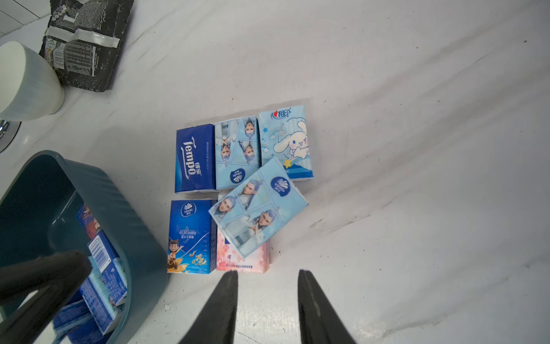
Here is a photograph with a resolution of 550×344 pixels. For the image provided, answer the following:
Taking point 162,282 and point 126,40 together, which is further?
point 126,40

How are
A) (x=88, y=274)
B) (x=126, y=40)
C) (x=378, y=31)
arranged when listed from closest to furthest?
(x=88, y=274) < (x=378, y=31) < (x=126, y=40)

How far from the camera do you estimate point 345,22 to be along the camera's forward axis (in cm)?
23.2

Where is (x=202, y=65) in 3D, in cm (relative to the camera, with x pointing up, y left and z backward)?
(14.3, 9.2, -27.9)

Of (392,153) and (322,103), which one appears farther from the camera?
(322,103)

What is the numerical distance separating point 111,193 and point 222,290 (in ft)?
0.86

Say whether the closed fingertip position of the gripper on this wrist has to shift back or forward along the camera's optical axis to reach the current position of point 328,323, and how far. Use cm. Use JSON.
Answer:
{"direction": "back", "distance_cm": 3.3}

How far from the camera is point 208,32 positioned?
0.29 meters

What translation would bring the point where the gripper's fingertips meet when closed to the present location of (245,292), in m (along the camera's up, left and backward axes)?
(-0.076, 0.025, -0.120)

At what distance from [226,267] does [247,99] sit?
0.19m

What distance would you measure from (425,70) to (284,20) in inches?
6.92

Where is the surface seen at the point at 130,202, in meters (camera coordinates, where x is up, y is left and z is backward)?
(-0.041, 0.196, -0.276)

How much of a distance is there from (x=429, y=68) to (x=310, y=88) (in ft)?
0.40

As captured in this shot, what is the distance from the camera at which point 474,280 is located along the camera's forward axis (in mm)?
166

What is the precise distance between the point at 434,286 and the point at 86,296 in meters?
0.34

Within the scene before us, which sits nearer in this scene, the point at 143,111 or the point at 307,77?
the point at 307,77

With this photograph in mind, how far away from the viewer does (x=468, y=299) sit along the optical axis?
165 millimetres

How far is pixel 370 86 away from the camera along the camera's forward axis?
213 mm

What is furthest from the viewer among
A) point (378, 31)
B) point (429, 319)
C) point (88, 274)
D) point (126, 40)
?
point (126, 40)

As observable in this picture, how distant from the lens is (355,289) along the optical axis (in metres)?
0.19

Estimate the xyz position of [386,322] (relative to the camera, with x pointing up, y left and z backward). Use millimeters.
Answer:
(-129, -111, -177)

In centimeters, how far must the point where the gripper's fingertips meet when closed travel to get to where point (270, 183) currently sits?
8.8

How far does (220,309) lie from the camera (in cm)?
6.9

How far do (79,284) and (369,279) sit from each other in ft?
0.73

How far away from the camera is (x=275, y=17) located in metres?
0.26

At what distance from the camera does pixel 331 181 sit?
20.8cm

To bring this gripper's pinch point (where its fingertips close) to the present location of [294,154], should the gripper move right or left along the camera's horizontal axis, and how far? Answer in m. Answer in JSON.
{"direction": "right", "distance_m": 0.027}
